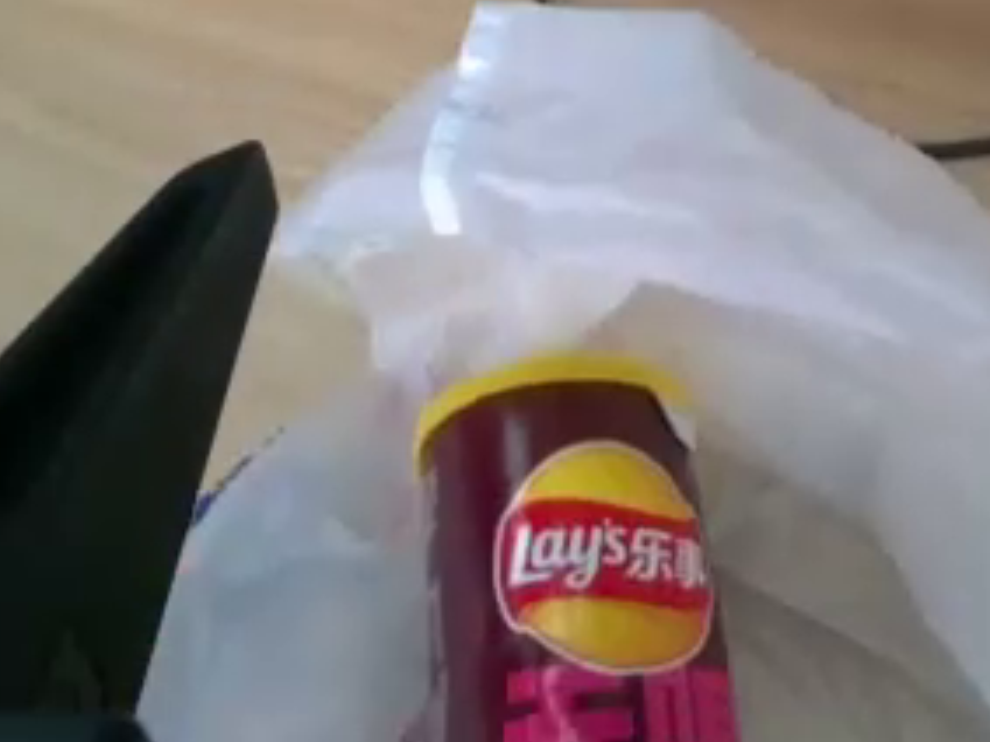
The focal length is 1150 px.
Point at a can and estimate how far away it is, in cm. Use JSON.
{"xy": [585, 708], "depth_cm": 19.9}
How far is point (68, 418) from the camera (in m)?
0.084
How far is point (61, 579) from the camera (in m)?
0.076
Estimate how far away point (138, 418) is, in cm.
8.8
